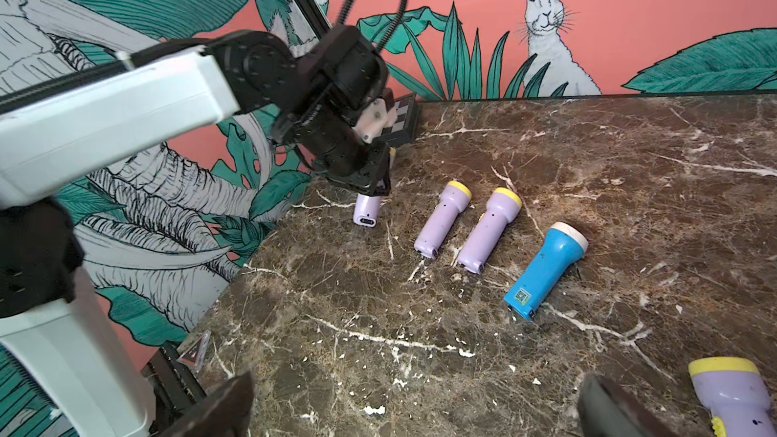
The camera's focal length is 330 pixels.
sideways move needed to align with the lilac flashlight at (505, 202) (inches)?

5.0 in to the right

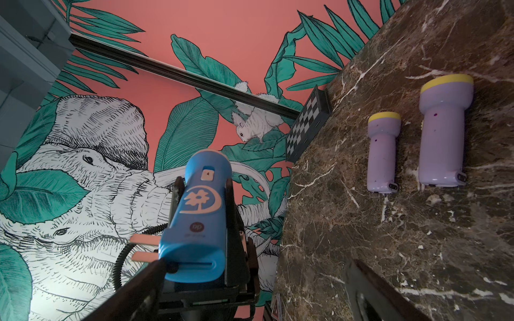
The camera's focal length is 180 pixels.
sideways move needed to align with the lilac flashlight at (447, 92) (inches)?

8.8 in to the right

